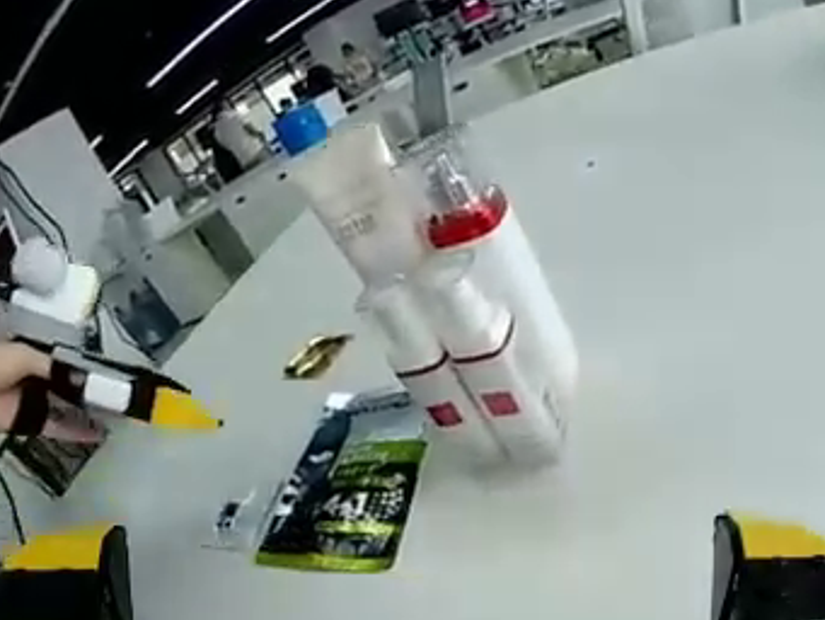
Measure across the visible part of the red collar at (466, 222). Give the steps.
Actual span: about 4.3 cm
Endpoints: (429, 242), (507, 201)
Span in the image = sqrt((507 - 429)^2 + (242 - 201)^2) = 88 px
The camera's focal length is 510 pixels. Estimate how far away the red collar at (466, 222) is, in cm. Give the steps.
Depth = focal length * actual span / span in the image = 510 * 4.3 / 88 = 24.9 cm
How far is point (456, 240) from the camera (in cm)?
24.2
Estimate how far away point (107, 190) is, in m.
4.115
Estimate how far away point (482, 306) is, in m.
0.219
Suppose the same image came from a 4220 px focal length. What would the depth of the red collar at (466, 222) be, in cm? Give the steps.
Depth = focal length * actual span / span in the image = 4220 * 4.3 / 88 = 206.2 cm
